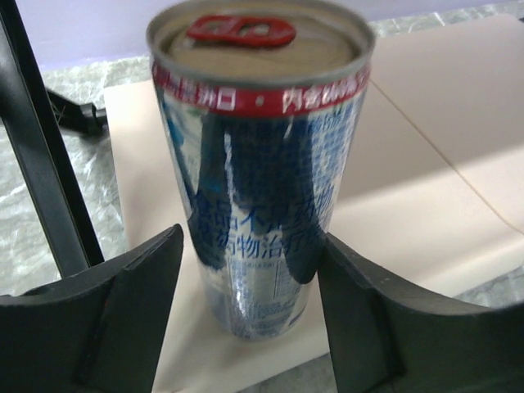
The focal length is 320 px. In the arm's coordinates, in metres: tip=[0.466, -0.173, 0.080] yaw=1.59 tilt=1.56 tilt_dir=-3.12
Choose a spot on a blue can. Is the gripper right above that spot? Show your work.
Blue can: pixel (246, 190)
Going straight down, the gripper lands at: (248, 273)
Error right in the image ≈ 0.001 m
Error up in the image ≈ -0.023 m (as if seen from straight overhead; perspective puts the point's pixel above the landing spot)
Image right, in the arm's axes = (cos(yaw), sin(yaw)) = (cos(1.59), sin(1.59)) = (-0.019, 1.000)
Image up, in the arm's axes = (-sin(yaw), cos(yaw)) = (-1.000, -0.019)
Move = error right × image right + error up × image up = 0.001 × (-0.019, 1.000) + (-0.023) × (-1.000, -0.019) = (0.023, 0.001) m
Target = tip + move = (0.466, -0.173) + (0.023, 0.001) = (0.489, -0.172) m
Length of the move = √(0.023² + 0.001²) = 0.023 m
Lined up (within 0.02 m)? 0.023 ≥ 0.02, so no
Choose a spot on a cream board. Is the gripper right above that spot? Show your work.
Cream board: pixel (408, 212)
Going straight down, the gripper lands at: (248, 273)
Error right in the image ≈ 0.102 m
Error up in the image ≈ 0.045 m
Image right, in the arm's axes = (cos(yaw), sin(yaw)) = (cos(1.59), sin(1.59)) = (-0.019, 1.000)
Image up, in the arm's axes = (-sin(yaw), cos(yaw)) = (-1.000, -0.019)
Move = error right × image right + error up × image up = 0.102 × (-0.019, 1.000) + 0.045 × (-1.000, -0.019) = (-0.047, 0.101) m
Target = tip + move = (0.466, -0.173) + (-0.047, 0.101) = (0.419, -0.072) m
Length of the move = √((-0.047)² + 0.101²) = 0.111 m
Lined up (within 0.02 m)? 0.111 ≥ 0.02, so no
